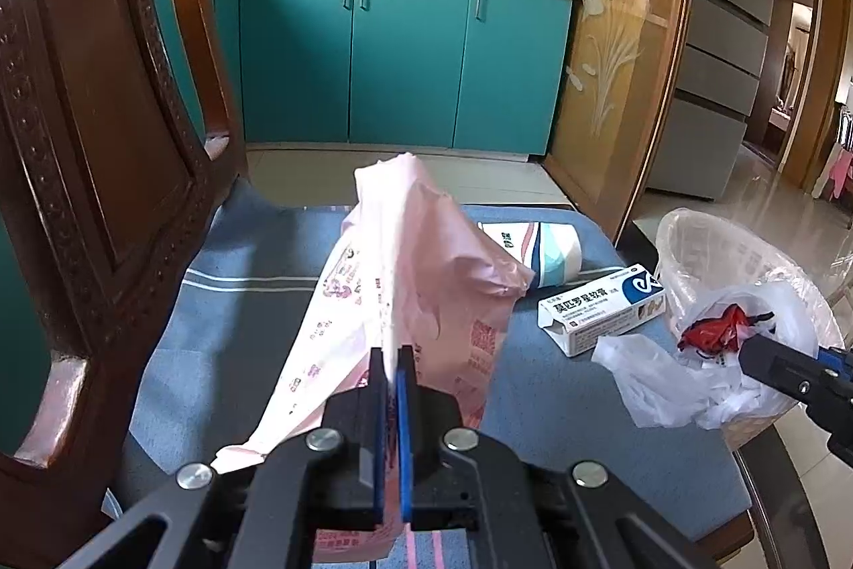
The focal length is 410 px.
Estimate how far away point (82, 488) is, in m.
0.119
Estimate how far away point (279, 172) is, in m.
1.451
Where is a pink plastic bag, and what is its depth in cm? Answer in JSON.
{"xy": [410, 274], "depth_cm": 12.6}
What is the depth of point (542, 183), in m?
1.556
